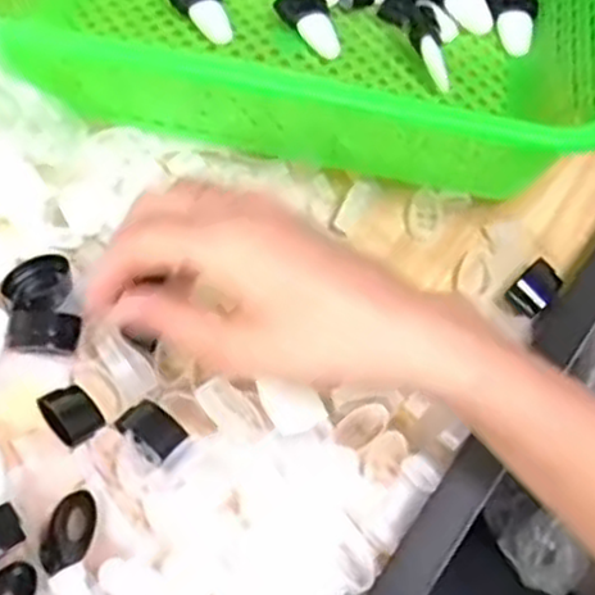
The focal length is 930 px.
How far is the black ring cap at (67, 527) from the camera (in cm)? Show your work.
Endpoints: (86, 489), (51, 576)
Physical size ≈ 4.0 cm
Apparent size = √((86 - 51)² + (576 - 489)²) = 94 px
Depth = focal length × physical size / apparent size = 930 × 4.0 / 94 = 39.6 cm
